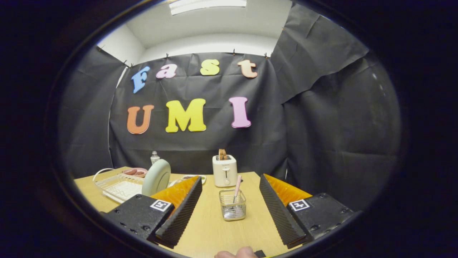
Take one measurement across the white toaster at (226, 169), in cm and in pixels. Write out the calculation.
True size ≈ 11.8 cm
Endpoints: (213, 171), (237, 169)
Size in the image = sqrt((237 - 213)^2 + (171 - 169)^2) = 24 px
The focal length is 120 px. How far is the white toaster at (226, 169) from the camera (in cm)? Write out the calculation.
Depth = focal length * true size / size in the image = 120 * 11.8 / 24 = 59.0 cm
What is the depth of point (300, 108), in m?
0.763
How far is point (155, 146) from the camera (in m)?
0.829
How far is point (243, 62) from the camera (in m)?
1.004
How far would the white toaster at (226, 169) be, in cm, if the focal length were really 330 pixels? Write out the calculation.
Depth = focal length * true size / size in the image = 330 * 11.8 / 24 = 162.3 cm
